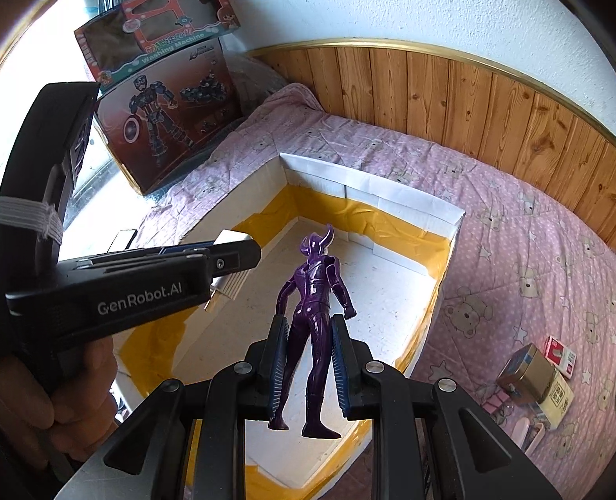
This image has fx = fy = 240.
The spot at pixel (461, 217) lies at roughly 7 in from the camera.
From the viewpoint of this photo, the spot at pixel (353, 294) is 11 in away.
The distance from the camera to the spot at pixel (159, 337) is 9 in.
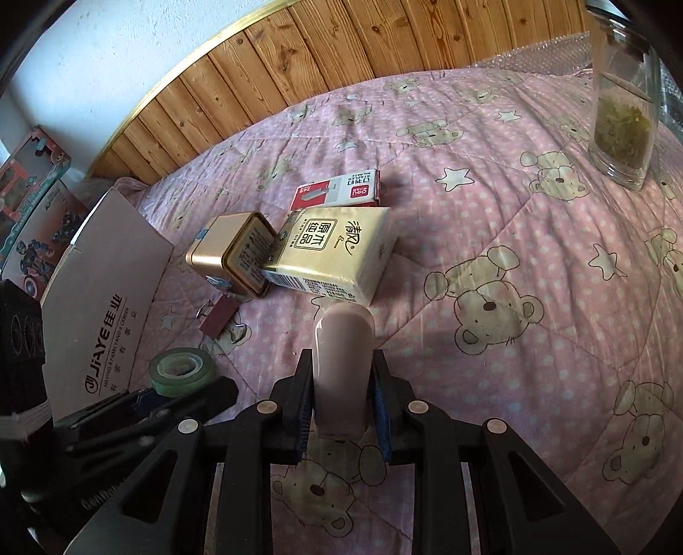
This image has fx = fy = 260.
The spot at pixel (224, 82) lies at roughly 15 in from the camera.
From the viewpoint of this photo, the spot at pixel (431, 267) is 6 in away.
The distance from the camera to the spot at pixel (551, 309) is 4 in.
